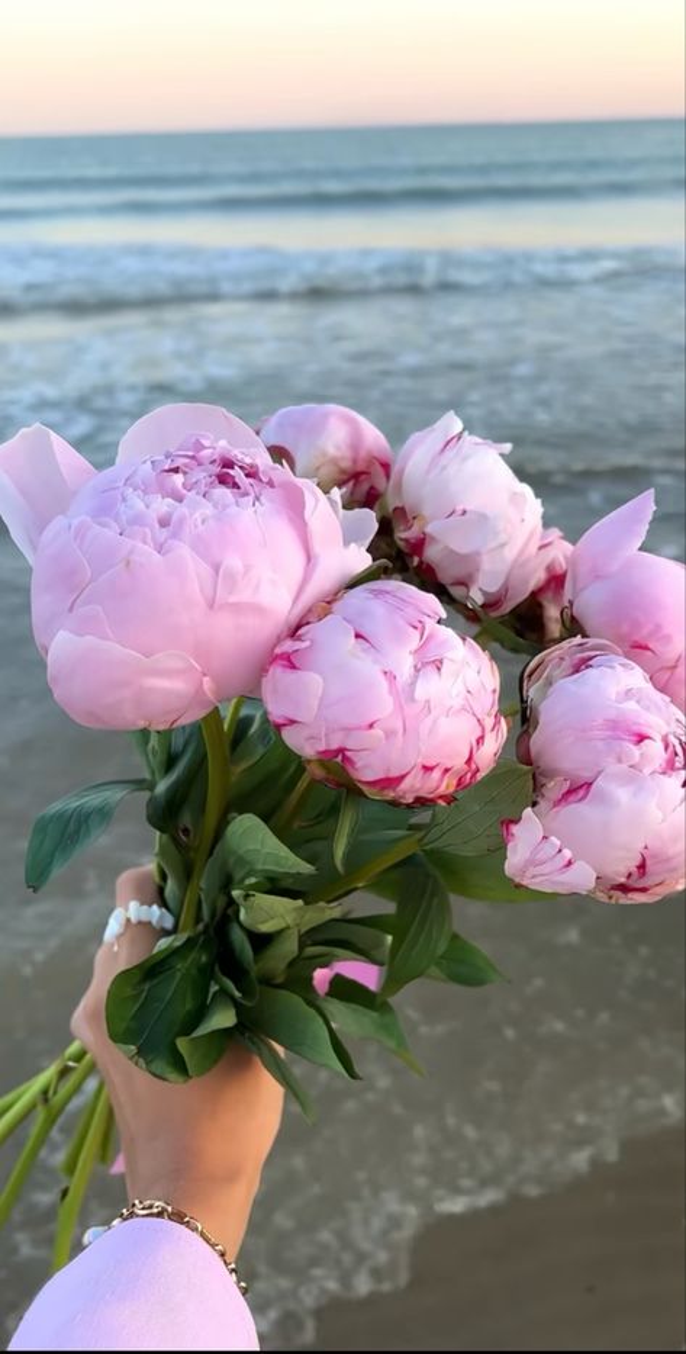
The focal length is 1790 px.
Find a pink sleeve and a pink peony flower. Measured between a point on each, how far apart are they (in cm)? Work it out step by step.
Pink sleeve: at (139, 1296), depth ~ 69.3 cm
Pink peony flower: at (387, 697), depth ~ 59.0 cm
Offset in the image plane ~ 25.1 cm
Depth offset = 69.3 - 59.0 = 10.3 cm
Total distance = sqrt(offset in the image plane**2 + depth offset**2) = sqrt(25.1**2 + 10.3**2) = 27.1 cm
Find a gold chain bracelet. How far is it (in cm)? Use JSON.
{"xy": [182, 1221], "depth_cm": 78.7}
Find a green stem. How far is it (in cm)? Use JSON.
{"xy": [211, 810], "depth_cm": 77.6}
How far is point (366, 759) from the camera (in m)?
0.600
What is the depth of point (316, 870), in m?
0.790
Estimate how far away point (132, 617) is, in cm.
58.9
